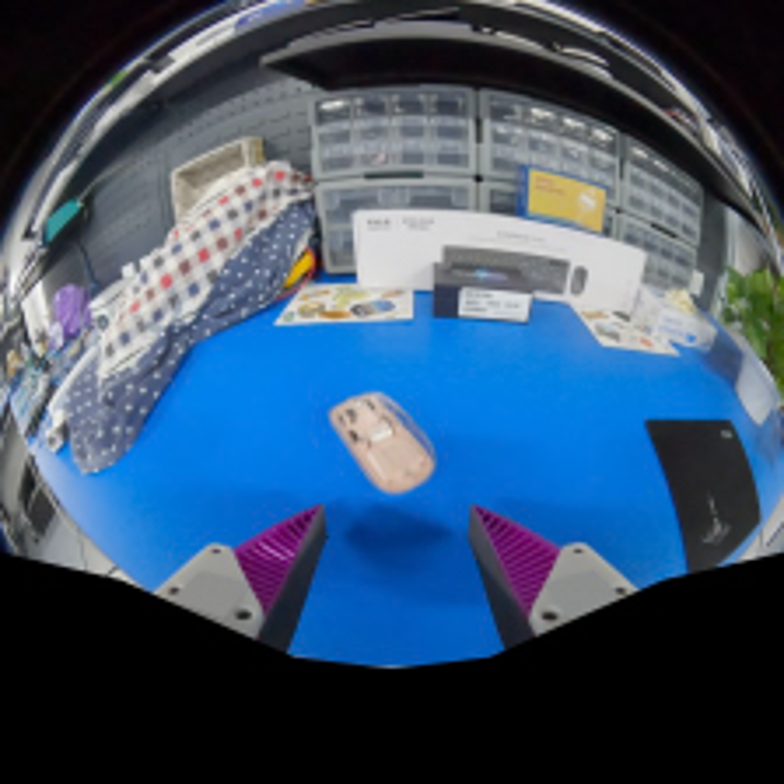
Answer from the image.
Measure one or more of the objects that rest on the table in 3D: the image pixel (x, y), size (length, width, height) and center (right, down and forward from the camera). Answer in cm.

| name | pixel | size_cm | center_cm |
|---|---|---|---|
| pink computer mouse | [376, 432] | [10.1, 5.5, 2.1] | [-0.9, 3.9, 25.8] |

